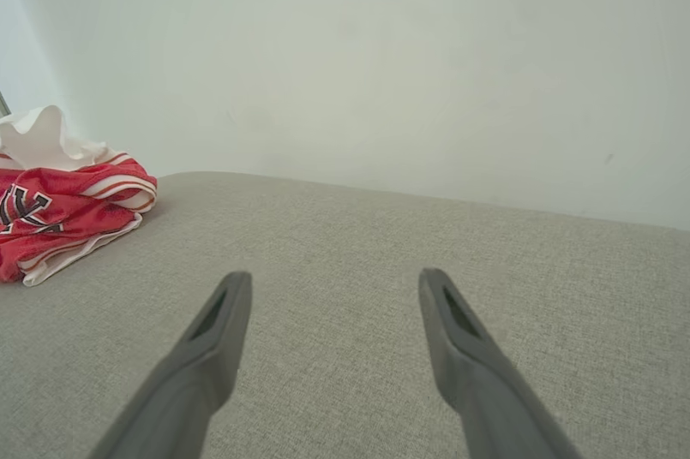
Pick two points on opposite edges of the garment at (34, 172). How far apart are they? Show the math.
Actual size ≈ 13.6 cm
Edge pixels: (4, 118), (82, 256)
Size in the image = sqrt((82 - 4)^2 + (256 - 118)^2) = 159 px
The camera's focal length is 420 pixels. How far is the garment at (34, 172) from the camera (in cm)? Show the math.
Depth = focal length * actual size / size in the image = 420 * 13.6 / 159 = 35.9 cm
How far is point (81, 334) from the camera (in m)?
0.30
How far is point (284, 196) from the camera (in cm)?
46.0
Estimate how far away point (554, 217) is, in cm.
34.5
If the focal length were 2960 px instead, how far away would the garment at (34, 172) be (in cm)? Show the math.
Depth = focal length * actual size / size in the image = 2960 * 13.6 / 159 = 253.2 cm
